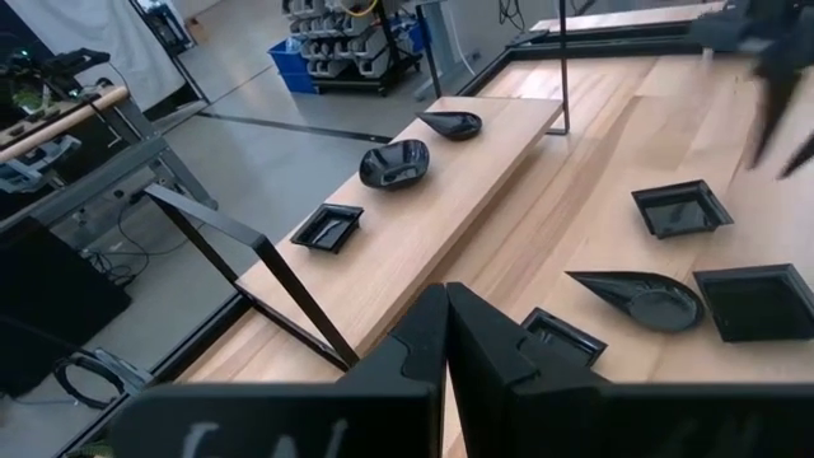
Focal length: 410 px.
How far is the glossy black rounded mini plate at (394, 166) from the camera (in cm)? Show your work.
True span ≈ 8.7 cm
Edge pixels: (359, 175), (429, 157)
Apparent span = sqrt((429 - 359)^2 + (175 - 157)^2) = 72 px
Depth = focal length * true span / apparent span = 410 * 8.7 / 72 = 49.5 cm
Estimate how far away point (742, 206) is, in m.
0.365
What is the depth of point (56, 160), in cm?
213.9
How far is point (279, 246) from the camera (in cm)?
47.3
